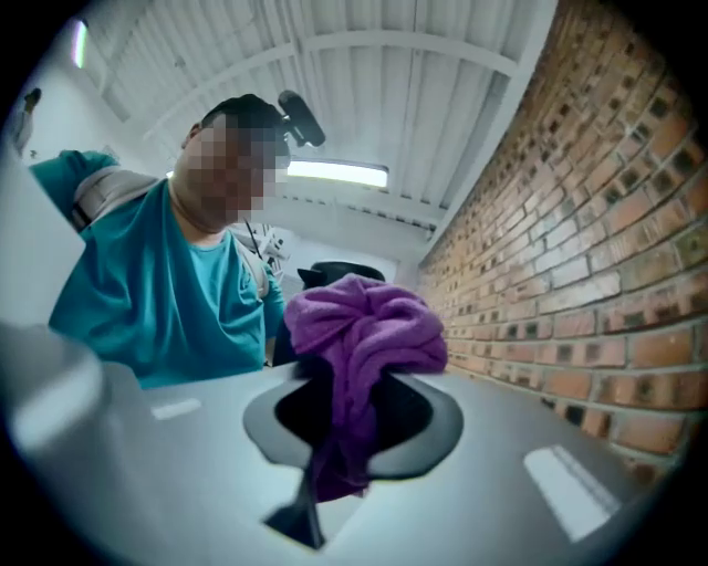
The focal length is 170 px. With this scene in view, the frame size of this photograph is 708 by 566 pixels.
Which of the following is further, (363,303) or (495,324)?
(495,324)

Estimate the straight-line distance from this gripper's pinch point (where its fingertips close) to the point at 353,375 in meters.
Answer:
0.018

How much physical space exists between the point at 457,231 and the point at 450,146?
76.3 cm

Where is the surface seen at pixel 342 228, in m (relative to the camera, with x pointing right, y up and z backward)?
(-0.201, 0.746, -2.398)

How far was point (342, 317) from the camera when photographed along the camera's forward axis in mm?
98

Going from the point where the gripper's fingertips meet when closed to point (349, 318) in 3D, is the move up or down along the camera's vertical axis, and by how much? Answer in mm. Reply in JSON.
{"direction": "up", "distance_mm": 29}

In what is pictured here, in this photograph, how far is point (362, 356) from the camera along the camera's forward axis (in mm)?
89

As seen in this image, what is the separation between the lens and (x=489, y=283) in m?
0.581

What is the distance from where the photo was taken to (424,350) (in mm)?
89

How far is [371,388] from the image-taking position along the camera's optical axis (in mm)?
87

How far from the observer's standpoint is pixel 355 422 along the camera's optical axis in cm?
8.5

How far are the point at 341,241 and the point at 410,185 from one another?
4.027ft

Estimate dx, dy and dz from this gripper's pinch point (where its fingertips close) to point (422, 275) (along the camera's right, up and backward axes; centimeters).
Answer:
(80.6, 8.9, -183.8)

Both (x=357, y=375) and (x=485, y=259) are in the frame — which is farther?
(x=485, y=259)

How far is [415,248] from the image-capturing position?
2152 mm

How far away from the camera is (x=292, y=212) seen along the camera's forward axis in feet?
8.468

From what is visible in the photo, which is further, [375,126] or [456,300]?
[375,126]

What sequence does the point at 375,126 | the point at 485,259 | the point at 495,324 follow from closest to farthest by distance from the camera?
the point at 495,324 → the point at 485,259 → the point at 375,126

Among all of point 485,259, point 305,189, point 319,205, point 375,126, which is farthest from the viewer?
point 319,205

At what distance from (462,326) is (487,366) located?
10.85 inches

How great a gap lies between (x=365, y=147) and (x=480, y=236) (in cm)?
136.1

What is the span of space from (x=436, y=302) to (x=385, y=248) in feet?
4.161

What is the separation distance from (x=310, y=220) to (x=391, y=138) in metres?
1.685

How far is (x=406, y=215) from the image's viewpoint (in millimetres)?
1863

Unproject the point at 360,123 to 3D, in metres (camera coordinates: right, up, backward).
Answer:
(0.035, 1.371, -1.154)

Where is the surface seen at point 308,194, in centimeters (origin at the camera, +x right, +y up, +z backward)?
(-67.6, 119.8, -216.2)

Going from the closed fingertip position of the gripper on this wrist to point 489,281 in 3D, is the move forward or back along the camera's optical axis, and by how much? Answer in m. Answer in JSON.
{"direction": "forward", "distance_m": 0.477}
